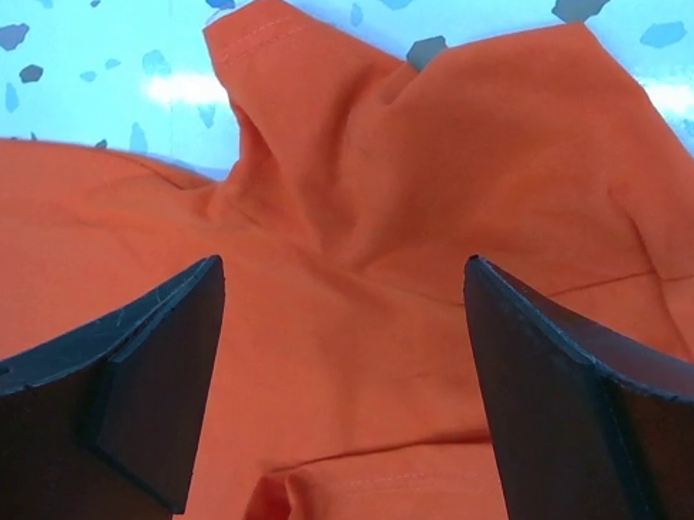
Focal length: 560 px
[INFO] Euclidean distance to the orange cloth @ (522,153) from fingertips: 10 centimeters
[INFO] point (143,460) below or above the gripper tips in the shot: below
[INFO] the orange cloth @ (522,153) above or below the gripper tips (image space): above
